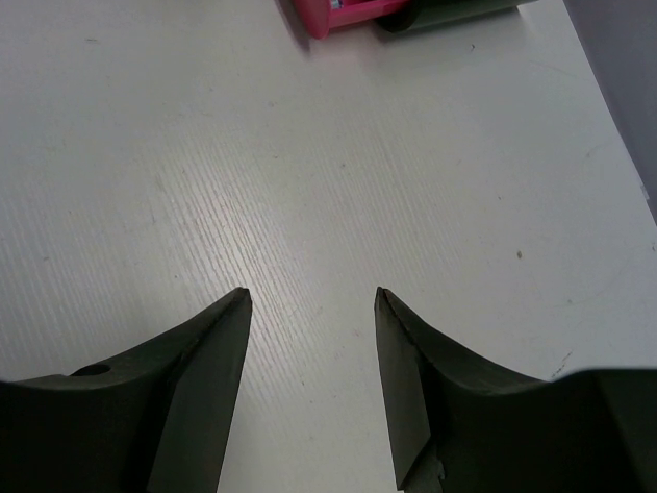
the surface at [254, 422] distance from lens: 26.1 cm.
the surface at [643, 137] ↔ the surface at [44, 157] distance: 58.7 cm.
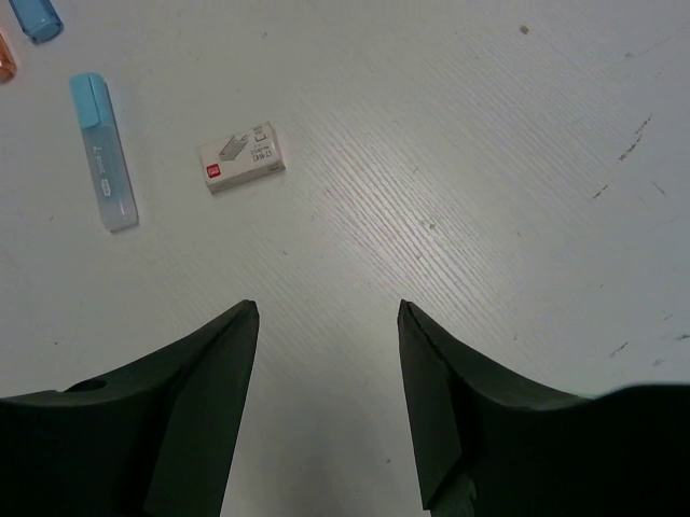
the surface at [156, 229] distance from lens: 30.0 cm.
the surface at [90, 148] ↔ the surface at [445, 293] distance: 27.7 cm.
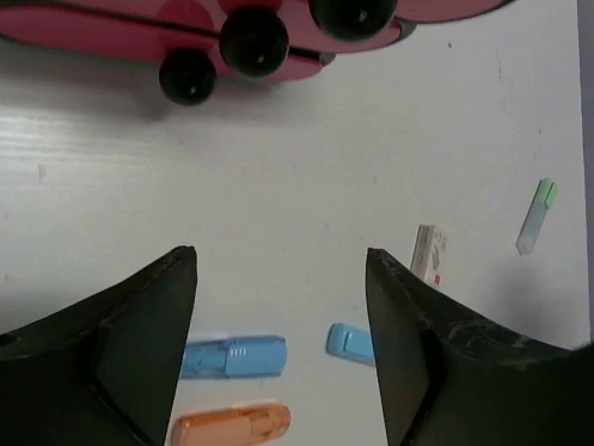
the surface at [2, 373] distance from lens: 5.4 cm.
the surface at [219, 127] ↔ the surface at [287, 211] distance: 7.8 cm.
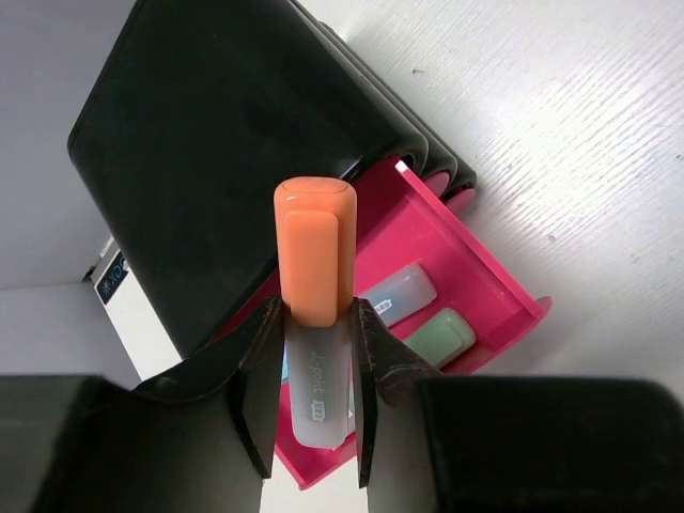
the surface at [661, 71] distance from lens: 27.3 cm.
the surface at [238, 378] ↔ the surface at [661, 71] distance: 33.6 cm.
